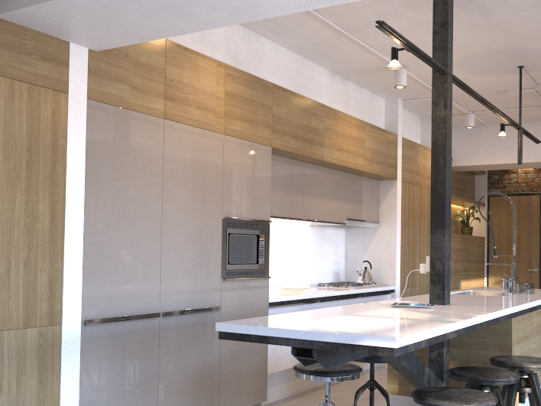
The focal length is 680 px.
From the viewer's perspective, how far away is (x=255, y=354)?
190 inches

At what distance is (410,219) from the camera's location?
7.51 metres

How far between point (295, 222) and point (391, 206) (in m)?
1.56

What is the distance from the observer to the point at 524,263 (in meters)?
9.92

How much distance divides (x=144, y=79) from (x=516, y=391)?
2738 millimetres

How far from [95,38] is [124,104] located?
0.47m

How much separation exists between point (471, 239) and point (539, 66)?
4.02 meters

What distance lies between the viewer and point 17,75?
320 centimetres

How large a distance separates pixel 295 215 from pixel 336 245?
5.42 feet

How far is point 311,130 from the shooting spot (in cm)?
560

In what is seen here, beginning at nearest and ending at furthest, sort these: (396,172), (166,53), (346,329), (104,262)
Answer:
1. (346,329)
2. (104,262)
3. (166,53)
4. (396,172)

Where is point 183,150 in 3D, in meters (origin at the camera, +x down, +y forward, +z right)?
(-0.32, 4.21, -0.53)

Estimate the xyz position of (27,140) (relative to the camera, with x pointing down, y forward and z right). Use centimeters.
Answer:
(-29, 323, -115)

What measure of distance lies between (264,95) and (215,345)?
72.7 inches

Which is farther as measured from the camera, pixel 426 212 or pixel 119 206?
pixel 426 212

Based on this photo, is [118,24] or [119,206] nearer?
[118,24]

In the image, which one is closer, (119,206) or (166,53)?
(119,206)

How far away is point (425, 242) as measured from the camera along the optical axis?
7.93 m

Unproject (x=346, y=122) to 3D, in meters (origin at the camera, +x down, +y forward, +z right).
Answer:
(-0.73, 6.17, 0.69)

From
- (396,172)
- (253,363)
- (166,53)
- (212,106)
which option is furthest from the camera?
(396,172)

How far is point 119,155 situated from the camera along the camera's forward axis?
374 cm

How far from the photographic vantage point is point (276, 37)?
17.4ft

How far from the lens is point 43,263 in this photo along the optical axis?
3287mm
